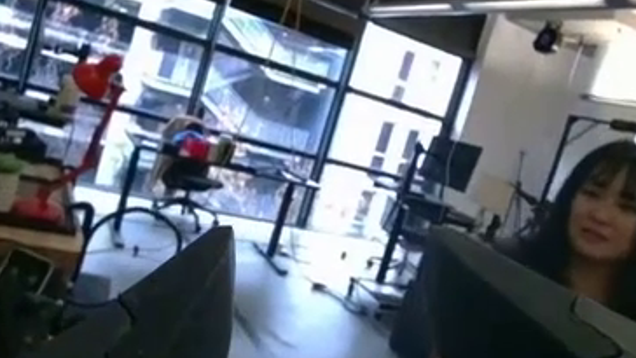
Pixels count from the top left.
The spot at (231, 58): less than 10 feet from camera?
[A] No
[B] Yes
A
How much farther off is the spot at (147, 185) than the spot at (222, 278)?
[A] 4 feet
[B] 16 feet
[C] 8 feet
B
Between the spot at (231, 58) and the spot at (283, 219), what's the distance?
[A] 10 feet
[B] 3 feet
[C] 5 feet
C
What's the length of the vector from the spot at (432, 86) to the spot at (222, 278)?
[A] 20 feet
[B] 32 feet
A
